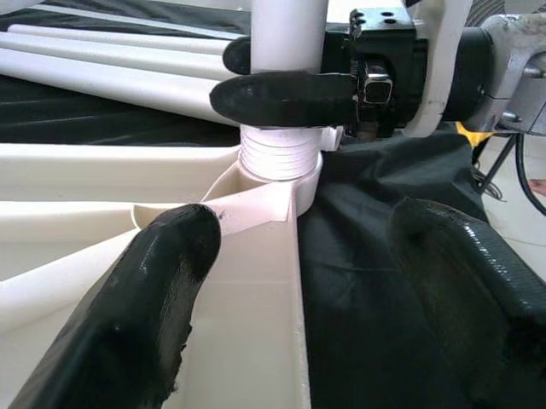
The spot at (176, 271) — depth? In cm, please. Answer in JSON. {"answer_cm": 6.9}
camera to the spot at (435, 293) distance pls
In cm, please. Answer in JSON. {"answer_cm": 7.5}
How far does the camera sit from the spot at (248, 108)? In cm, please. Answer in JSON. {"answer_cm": 17.3}
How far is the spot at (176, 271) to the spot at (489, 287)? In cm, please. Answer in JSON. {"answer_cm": 5.8}
